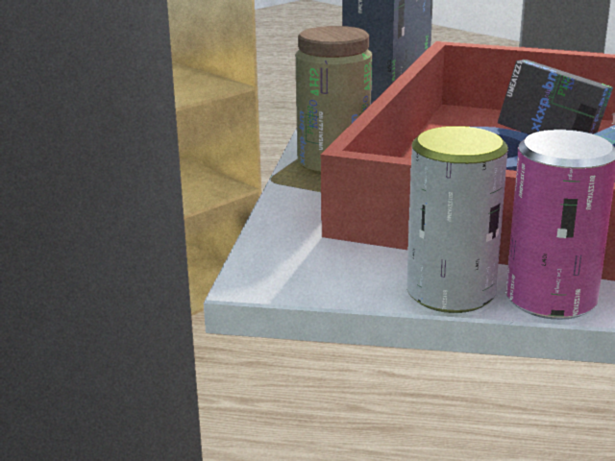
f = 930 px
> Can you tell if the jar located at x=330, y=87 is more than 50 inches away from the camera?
no
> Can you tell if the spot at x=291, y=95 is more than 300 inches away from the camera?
no
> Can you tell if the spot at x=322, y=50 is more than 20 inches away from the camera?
yes
